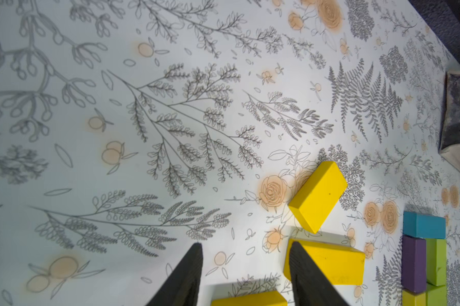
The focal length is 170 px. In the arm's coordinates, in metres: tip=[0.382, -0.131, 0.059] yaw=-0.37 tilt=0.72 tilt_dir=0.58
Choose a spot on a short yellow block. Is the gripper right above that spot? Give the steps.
Short yellow block: at (315, 200)
Where the gripper would land: (219, 229)
Error right in the image ≈ 0.084 m
Error up in the image ≈ 0.016 m
Image right, in the arm's axes = (cos(yaw), sin(yaw)) = (cos(-0.37), sin(-0.37)) = (0.932, -0.362)
Image up, in the arm's axes = (-sin(yaw), cos(yaw)) = (0.362, 0.932)
Move = error right × image right + error up × image up = 0.084 × (0.932, -0.362) + 0.016 × (0.362, 0.932) = (0.084, -0.015) m
Goal = tip + move = (0.382, -0.131) + (0.084, -0.015) = (0.466, -0.146) m
Length of the move = √(0.084² + (-0.015)²) = 0.085 m
Lined up (within 0.02 m)? 0.085 ≥ 0.02, so no
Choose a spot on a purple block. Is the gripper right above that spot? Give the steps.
Purple block: at (414, 282)
Where the gripper would land: (219, 229)
Error right in the image ≈ 0.254 m
Error up in the image ≈ -0.093 m
Image right, in the arm's axes = (cos(yaw), sin(yaw)) = (cos(-0.37), sin(-0.37)) = (0.932, -0.362)
Image up, in the arm's axes = (-sin(yaw), cos(yaw)) = (0.362, 0.932)
Move = error right × image right + error up × image up = 0.254 × (0.932, -0.362) + (-0.093) × (0.362, 0.932) = (0.203, -0.179) m
Goal = tip + move = (0.382, -0.131) + (0.203, -0.179) = (0.585, -0.310) m
Length of the move = √(0.203² + (-0.179)²) = 0.271 m
Lined up (within 0.02 m)? 0.271 ≥ 0.02, so no
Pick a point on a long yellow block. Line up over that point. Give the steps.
Long yellow block: at (339, 260)
Where the gripper would land: (219, 229)
Error right in the image ≈ 0.114 m
Error up in the image ≈ -0.039 m
Image right, in the arm's axes = (cos(yaw), sin(yaw)) = (cos(-0.37), sin(-0.37)) = (0.932, -0.362)
Image up, in the arm's axes = (-sin(yaw), cos(yaw)) = (0.362, 0.932)
Move = error right × image right + error up × image up = 0.114 × (0.932, -0.362) + (-0.039) × (0.362, 0.932) = (0.092, -0.078) m
Goal = tip + move = (0.382, -0.131) + (0.092, -0.078) = (0.474, -0.209) m
Length of the move = √(0.092² + (-0.078)²) = 0.121 m
Lined up before moving (within 0.02 m)? 0.121 ≥ 0.02, so no
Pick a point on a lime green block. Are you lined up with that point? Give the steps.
Lime green block: at (436, 244)
Where the gripper would land: (219, 229)
Error right in the image ≈ 0.323 m
Error up in the image ≈ -0.061 m
Image right, in the arm's axes = (cos(yaw), sin(yaw)) = (cos(-0.37), sin(-0.37)) = (0.932, -0.362)
Image up, in the arm's axes = (-sin(yaw), cos(yaw)) = (0.362, 0.932)
Move = error right × image right + error up × image up = 0.323 × (0.932, -0.362) + (-0.061) × (0.362, 0.932) = (0.279, -0.174) m
Goal = tip + move = (0.382, -0.131) + (0.279, -0.174) = (0.661, -0.305) m
Length of the move = √(0.279² + (-0.174)²) = 0.329 m
Lined up (within 0.02 m)? 0.329 ≥ 0.02, so no
